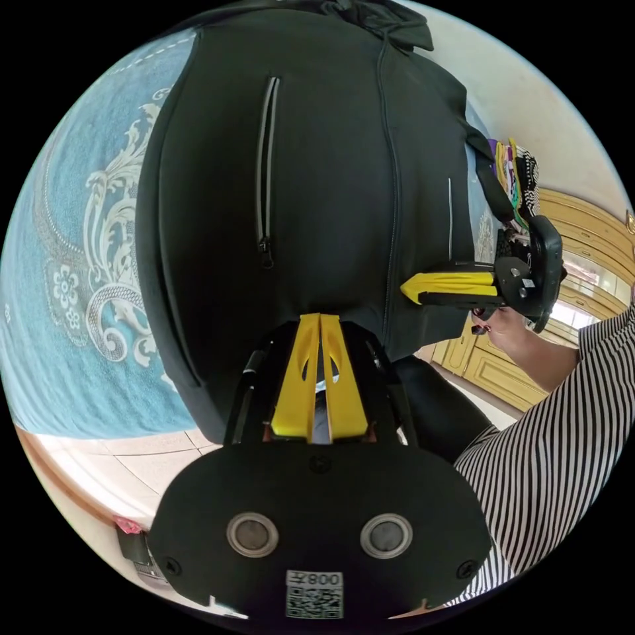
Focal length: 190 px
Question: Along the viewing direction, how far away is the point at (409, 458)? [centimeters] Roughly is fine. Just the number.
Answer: 5

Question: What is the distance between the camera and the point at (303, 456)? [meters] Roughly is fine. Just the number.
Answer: 0.05

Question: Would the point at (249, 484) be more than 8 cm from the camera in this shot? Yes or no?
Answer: No.

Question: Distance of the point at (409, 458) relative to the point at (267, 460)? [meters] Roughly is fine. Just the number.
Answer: 0.04

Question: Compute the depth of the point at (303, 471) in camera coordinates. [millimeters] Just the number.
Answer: 45

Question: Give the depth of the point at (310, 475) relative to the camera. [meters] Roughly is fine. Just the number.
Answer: 0.04

